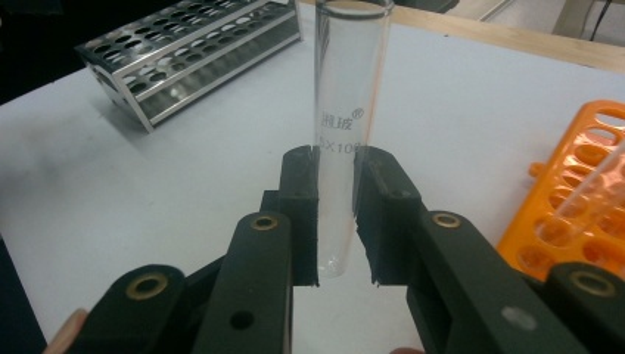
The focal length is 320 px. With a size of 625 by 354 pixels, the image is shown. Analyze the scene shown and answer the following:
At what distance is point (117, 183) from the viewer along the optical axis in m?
0.300

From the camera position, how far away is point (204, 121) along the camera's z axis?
350 millimetres

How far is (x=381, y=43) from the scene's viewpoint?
0.071 meters

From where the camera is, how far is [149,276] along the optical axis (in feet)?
0.200

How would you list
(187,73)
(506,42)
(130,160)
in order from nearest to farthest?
(130,160)
(187,73)
(506,42)

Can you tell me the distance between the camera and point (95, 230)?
26.6cm

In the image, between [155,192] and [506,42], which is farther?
[506,42]

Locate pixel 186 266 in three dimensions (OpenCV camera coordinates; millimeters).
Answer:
(-91, 65, 233)

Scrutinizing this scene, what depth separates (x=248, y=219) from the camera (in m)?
0.075

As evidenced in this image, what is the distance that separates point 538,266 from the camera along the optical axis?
155 millimetres

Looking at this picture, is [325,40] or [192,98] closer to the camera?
[325,40]

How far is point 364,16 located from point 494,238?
0.203 meters

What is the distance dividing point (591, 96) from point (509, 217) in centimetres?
17.6

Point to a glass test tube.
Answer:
(347, 111)

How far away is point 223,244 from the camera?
0.794ft

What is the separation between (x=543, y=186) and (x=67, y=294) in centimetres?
32.4

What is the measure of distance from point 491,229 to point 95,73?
0.413 meters

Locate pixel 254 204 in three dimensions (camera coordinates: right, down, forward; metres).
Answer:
(-0.047, 0.023, 0.264)
